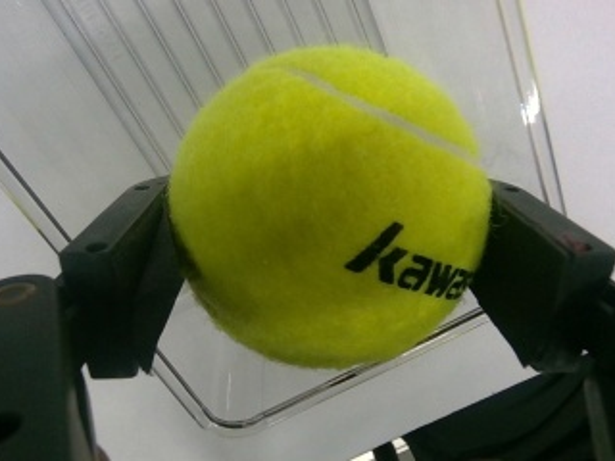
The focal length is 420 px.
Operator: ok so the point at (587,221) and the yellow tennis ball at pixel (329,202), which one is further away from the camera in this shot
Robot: the point at (587,221)
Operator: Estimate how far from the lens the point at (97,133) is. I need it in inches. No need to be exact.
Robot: 6 in
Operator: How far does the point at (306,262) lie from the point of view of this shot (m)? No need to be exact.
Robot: 0.07 m
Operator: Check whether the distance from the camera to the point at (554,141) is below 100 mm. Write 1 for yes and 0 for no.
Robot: 0
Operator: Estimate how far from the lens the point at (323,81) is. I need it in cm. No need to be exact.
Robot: 6 cm
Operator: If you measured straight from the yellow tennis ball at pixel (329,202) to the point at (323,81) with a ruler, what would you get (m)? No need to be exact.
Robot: 0.02 m
